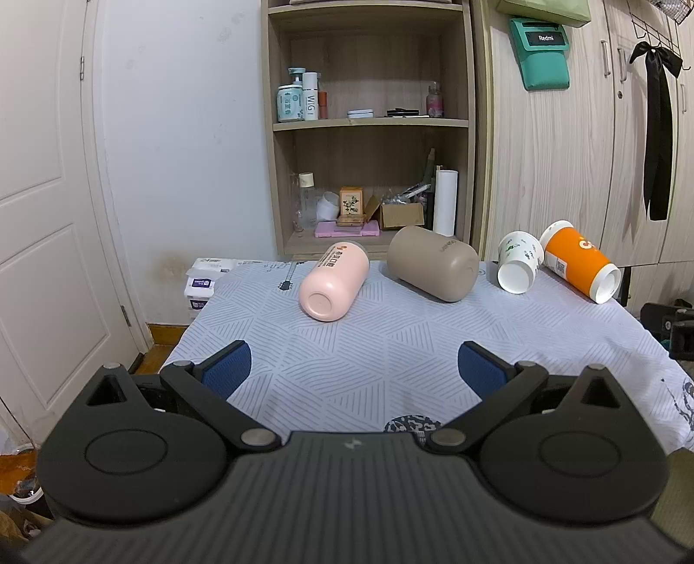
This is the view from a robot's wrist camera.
For the surface at x=181, y=111 versus the orange paper cup @ x=579, y=265, closer to the camera is the orange paper cup @ x=579, y=265.
Seen from the camera, of the taupe cup @ x=433, y=269 and the patterned grey-white cloth @ x=389, y=347 the further one is the taupe cup.
Measured in 3D, the distance from the taupe cup @ x=433, y=269 to the pink cup @ x=333, y=282 is 119 mm.
The estimated depth of the pink cup @ x=333, y=282 from the camera is 341 mm.
The white leaf-print paper cup @ x=520, y=267 lies at a distance from the orange paper cup @ x=579, y=265 of about 103 mm.
Looking at the surface at x=476, y=33 and the surface at x=322, y=44, the camera sits closer to the surface at x=476, y=33.
Straight-line distance, the surface at x=181, y=111 to the patterned grey-white cloth @ x=389, y=347: 1116 mm.
